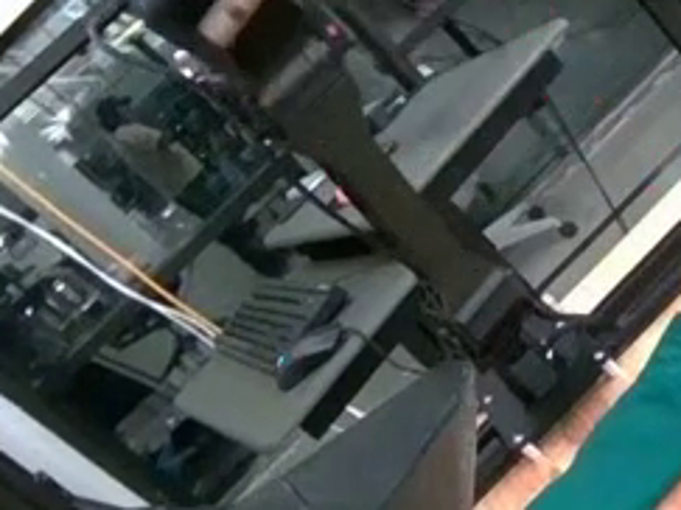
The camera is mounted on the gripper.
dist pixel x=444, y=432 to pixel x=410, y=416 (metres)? My estimate is 0.004 metres.
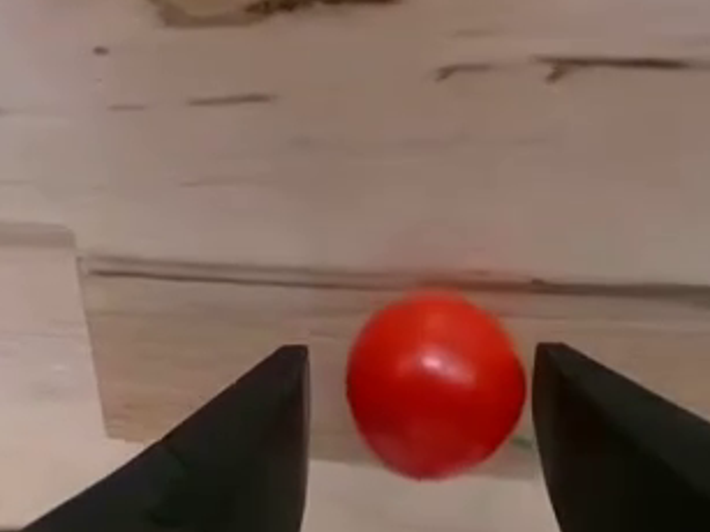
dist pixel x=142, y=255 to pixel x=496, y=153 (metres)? My estimate is 0.054 metres.
